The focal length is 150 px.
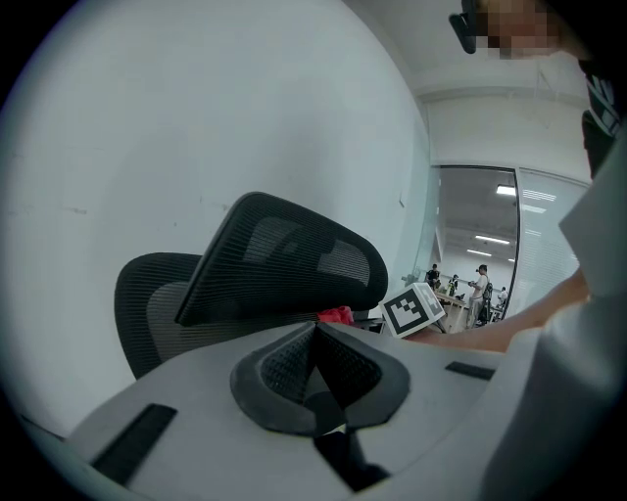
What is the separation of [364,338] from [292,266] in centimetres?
14.2

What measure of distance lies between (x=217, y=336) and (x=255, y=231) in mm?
165

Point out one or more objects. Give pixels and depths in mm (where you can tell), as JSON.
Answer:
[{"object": "headrest", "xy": [285, 259], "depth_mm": 192}, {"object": "glass", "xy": [551, 235]}]

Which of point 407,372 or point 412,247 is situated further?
point 412,247

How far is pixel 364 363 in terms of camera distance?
6.1cm

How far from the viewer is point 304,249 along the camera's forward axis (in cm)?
22.0

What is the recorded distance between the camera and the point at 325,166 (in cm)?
36.6

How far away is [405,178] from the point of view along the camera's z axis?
74.3 centimetres

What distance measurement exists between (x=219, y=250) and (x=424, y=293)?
26.4 cm

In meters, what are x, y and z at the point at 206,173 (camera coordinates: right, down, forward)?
(-0.186, -0.132, 0.205)

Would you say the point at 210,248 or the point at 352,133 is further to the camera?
the point at 352,133

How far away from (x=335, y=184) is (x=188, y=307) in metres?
0.418

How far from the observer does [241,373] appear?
0.048m

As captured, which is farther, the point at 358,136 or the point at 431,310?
the point at 358,136

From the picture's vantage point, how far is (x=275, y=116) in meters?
0.254

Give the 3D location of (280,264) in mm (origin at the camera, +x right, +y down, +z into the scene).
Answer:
(-43, 19, 186)

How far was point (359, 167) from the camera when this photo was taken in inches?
17.95

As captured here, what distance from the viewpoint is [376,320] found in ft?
0.753
